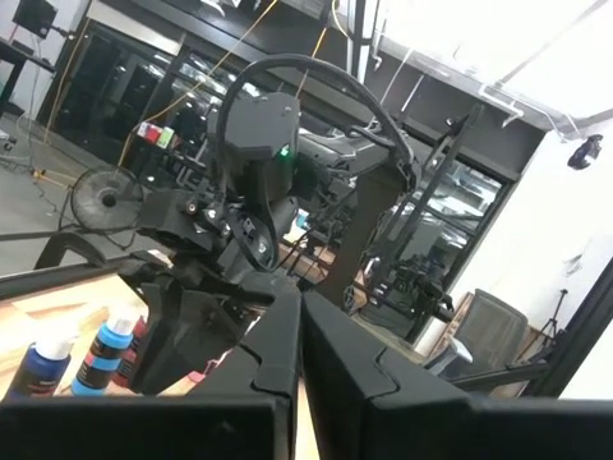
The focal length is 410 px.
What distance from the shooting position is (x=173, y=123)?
379.4cm

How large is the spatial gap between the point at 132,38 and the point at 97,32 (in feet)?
1.272

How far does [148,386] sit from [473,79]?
3.985 m

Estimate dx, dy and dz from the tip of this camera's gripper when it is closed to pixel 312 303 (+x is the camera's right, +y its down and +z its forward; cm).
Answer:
(0.1, -0.3, -1.2)

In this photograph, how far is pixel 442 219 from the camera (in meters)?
3.753

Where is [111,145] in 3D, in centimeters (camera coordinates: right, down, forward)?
(-195.5, -85.3, 398.6)

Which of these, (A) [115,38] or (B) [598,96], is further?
(A) [115,38]

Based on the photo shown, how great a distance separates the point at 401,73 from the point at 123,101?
8.849ft

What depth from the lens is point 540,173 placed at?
3653 mm

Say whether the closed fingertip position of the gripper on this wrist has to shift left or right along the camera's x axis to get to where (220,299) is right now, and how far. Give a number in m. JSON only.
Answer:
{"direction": "left", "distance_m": 0.061}

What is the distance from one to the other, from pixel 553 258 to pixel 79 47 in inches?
191.04

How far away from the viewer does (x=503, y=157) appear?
12.302 feet

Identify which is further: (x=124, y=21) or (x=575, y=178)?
(x=124, y=21)

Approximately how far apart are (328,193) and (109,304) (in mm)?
401

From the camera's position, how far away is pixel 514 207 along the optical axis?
3.663 m

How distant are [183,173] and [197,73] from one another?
105.2 cm

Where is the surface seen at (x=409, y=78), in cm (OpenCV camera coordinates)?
(91.6, -136.4, 383.4)

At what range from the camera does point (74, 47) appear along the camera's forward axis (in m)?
4.038

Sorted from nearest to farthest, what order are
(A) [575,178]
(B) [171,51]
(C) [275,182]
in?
(C) [275,182], (A) [575,178], (B) [171,51]

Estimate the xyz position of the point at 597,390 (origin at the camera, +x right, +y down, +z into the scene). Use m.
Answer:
(2.060, 1.145, 3.116)

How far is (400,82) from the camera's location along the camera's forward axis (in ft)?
12.605

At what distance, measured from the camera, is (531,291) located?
3573 millimetres

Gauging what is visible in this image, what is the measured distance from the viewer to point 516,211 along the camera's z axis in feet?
11.992

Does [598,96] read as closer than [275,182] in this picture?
No

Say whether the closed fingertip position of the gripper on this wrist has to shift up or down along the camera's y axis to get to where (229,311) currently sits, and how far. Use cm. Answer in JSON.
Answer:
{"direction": "down", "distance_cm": 3.8}

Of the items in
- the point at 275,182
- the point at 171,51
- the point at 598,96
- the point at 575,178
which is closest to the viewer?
the point at 275,182

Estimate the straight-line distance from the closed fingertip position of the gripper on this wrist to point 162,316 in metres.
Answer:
0.215
